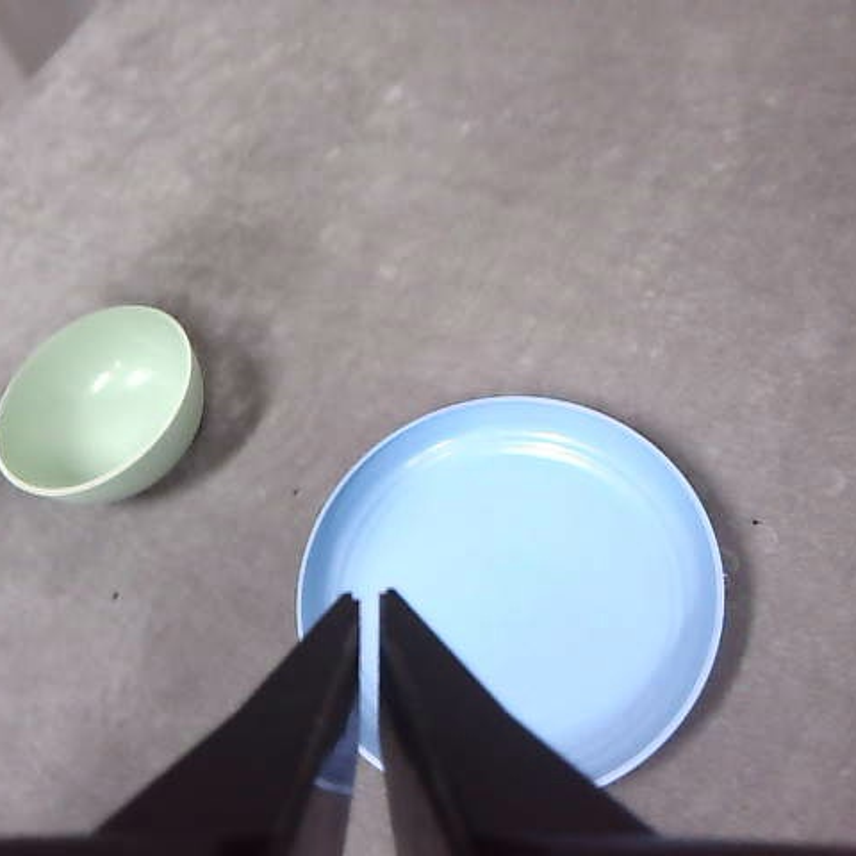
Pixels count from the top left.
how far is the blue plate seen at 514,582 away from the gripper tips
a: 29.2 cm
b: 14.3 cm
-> a: 29.2 cm
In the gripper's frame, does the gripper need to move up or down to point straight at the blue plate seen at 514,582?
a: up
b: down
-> b: down
